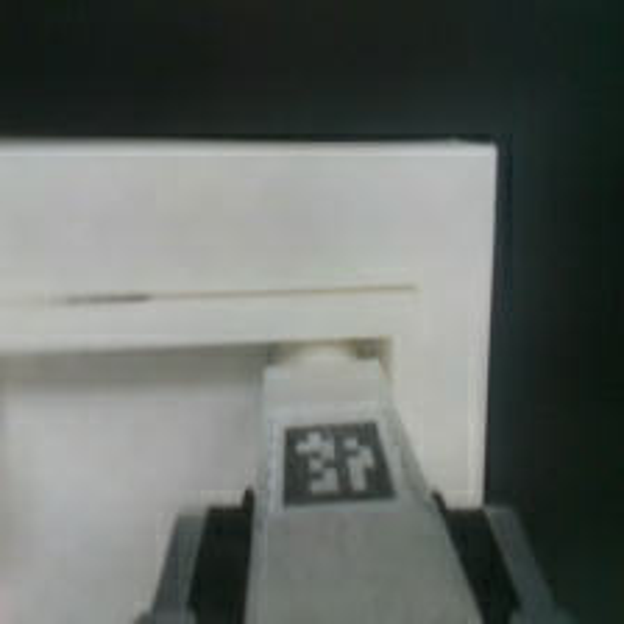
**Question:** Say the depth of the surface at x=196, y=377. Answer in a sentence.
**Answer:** From the lens, the surface at x=196, y=377 is about 14.1 cm away.

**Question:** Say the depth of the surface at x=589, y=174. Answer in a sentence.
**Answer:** From the lens, the surface at x=589, y=174 is about 14.5 cm away.

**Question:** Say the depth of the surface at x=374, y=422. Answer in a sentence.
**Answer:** From the lens, the surface at x=374, y=422 is about 8.3 cm away.

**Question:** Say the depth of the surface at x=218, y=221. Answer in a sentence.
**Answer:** From the lens, the surface at x=218, y=221 is about 11.0 cm away.

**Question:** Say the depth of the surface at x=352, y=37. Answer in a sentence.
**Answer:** From the lens, the surface at x=352, y=37 is about 13.4 cm away.

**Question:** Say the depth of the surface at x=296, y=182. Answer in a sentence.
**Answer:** From the lens, the surface at x=296, y=182 is about 11.0 cm away.

